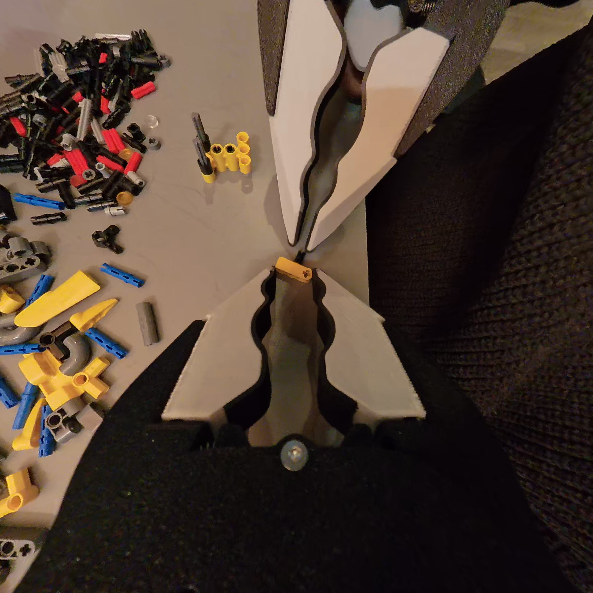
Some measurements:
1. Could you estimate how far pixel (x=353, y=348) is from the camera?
It's about 8.3 cm away.
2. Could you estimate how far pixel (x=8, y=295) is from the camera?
It's about 13.1 cm away.
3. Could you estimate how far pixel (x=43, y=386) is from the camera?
It's about 12.7 cm away.
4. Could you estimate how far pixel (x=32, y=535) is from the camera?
It's about 11.5 cm away.
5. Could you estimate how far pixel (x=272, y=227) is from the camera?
It's about 16.2 cm away.
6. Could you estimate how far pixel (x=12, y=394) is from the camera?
It's about 12.7 cm away.
